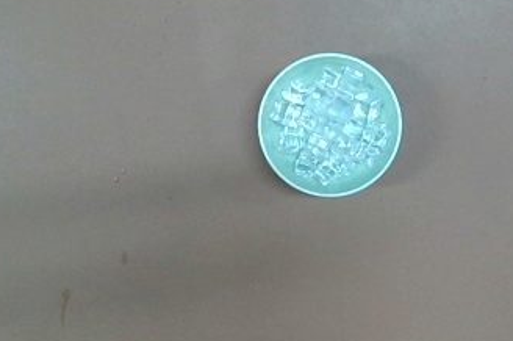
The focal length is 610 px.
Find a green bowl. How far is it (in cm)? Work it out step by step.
Position in the image: (308, 68)
Opposite edges: (258, 125), (401, 125)
Size in pixels = 401 - 258 = 143 px
Real size ~ 13.5 cm
Depth = focal length * real size / size in pixels = 610 * 13.5 / 143 = 57.6 cm
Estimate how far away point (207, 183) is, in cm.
62.8
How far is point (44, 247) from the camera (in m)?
0.641
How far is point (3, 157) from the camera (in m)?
0.623
